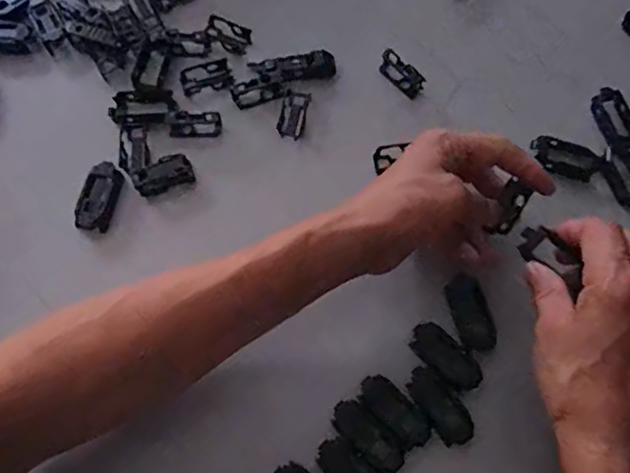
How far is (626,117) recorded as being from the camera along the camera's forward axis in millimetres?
426

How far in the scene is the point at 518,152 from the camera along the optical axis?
0.349 metres

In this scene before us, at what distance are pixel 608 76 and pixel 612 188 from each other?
0.326 ft

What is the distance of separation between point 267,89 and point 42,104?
6.88 inches

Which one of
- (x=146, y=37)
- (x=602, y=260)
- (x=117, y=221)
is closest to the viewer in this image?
(x=602, y=260)

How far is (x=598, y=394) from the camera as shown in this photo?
0.277 meters

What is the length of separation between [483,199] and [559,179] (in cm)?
8.6

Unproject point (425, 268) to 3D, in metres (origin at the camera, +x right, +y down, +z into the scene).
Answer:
(0.074, 0.021, 0.374)

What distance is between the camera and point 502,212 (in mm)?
371

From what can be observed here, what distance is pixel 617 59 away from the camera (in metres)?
0.453

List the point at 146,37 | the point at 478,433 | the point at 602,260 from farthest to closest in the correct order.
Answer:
the point at 146,37
the point at 478,433
the point at 602,260

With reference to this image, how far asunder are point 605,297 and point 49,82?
415 mm

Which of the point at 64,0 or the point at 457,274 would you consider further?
the point at 64,0

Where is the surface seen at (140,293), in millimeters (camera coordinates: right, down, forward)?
(-94, 30, 303)

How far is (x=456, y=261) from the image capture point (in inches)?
14.68

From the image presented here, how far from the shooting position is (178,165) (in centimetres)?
40.7

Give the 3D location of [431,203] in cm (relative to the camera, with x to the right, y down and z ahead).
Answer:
(6.6, -1.9, 31.9)

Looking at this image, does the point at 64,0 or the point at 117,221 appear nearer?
the point at 117,221

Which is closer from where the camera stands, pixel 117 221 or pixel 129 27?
pixel 117 221

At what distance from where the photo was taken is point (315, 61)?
0.435 meters

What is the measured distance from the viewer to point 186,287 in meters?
0.305

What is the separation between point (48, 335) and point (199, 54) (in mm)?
255

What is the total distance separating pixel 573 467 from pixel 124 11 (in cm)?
44.5
